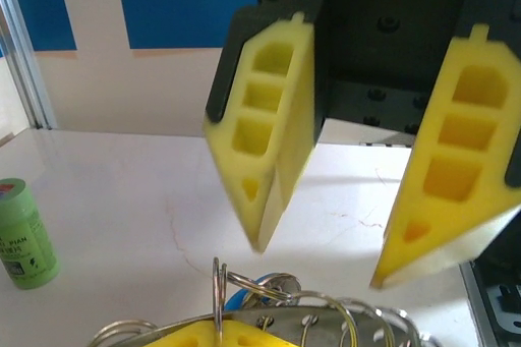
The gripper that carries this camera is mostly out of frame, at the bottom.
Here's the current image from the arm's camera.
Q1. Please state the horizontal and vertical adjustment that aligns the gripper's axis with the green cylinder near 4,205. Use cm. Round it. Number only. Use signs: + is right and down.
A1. (-19, 9)

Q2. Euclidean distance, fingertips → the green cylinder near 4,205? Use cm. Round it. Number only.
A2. 33

